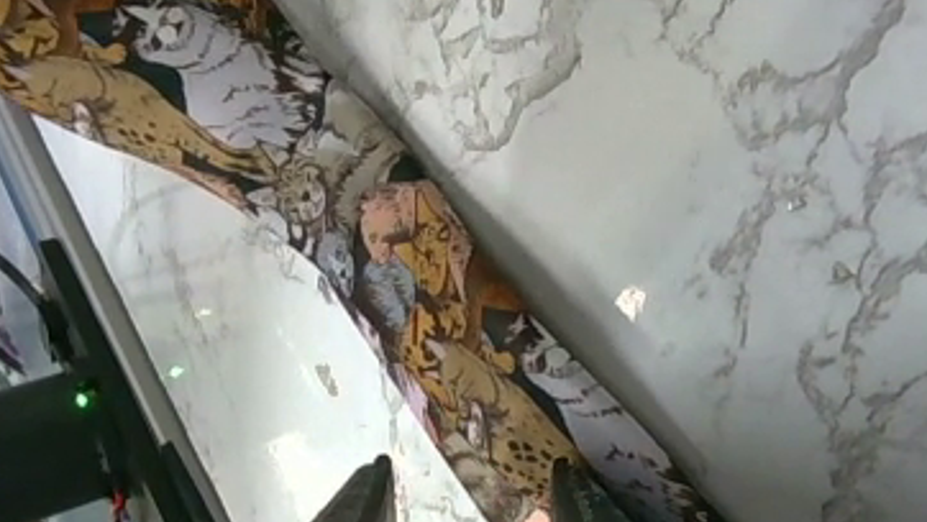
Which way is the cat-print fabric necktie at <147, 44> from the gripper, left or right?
left

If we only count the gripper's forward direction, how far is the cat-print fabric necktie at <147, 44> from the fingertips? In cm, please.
7.9 cm

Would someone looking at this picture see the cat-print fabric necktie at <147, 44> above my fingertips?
yes

